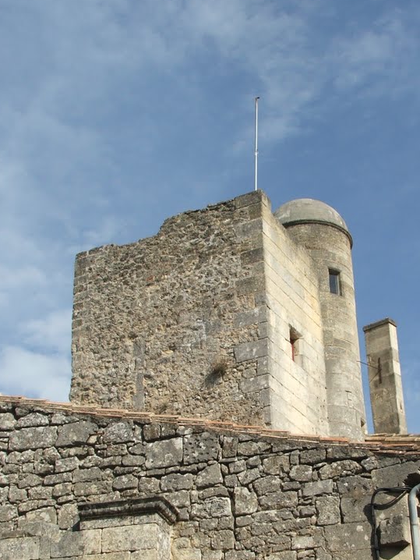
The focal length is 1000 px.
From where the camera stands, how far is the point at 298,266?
1511 cm

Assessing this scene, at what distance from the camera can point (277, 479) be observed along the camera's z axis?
372 inches

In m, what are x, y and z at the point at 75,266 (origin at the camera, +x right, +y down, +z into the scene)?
(-2.09, -0.21, 15.70)

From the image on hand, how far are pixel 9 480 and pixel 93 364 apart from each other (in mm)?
4638

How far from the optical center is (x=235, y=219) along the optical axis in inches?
570

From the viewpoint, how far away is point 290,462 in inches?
373

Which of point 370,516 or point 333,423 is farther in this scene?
point 333,423

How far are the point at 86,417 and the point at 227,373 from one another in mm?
3518

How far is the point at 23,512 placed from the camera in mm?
9903

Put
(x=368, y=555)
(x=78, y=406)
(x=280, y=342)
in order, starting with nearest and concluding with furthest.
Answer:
(x=368, y=555), (x=78, y=406), (x=280, y=342)

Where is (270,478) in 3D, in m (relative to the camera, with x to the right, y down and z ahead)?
(0.58, 1.88, 9.47)

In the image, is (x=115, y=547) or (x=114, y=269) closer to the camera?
(x=115, y=547)

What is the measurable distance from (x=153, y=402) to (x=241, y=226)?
2798 mm

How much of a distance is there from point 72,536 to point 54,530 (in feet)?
0.87

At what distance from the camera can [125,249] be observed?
50.4 ft

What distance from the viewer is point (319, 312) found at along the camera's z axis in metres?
15.5

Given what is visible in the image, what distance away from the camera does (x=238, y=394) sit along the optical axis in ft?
43.1

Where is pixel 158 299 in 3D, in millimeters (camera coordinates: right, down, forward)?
(-746, 278, 14589)

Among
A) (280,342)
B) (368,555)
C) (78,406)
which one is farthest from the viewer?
(280,342)

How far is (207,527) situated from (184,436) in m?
0.94

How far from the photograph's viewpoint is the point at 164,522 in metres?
9.40

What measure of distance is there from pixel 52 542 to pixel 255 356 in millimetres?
4551
